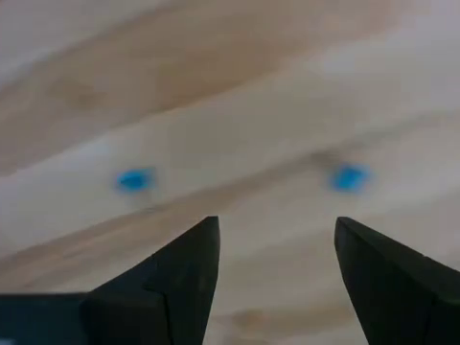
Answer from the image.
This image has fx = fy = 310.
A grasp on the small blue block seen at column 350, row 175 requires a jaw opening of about 2.1 centimeters.
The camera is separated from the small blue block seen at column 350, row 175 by 16.8 centimeters.
